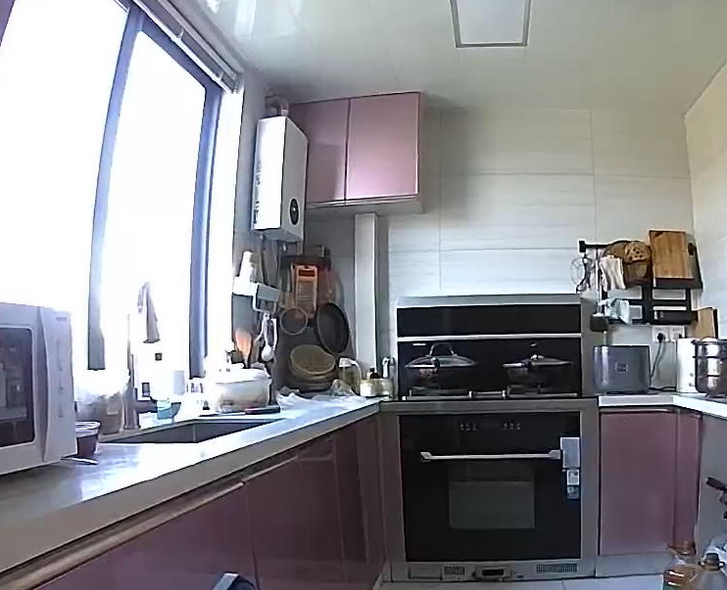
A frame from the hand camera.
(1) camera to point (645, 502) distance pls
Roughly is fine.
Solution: 84 in.
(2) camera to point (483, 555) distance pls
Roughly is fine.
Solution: 89 in.
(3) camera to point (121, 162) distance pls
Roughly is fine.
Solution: 75 in.
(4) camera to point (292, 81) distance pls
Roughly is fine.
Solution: 107 in.
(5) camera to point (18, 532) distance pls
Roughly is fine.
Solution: 20 in.
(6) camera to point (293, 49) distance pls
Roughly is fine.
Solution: 96 in.
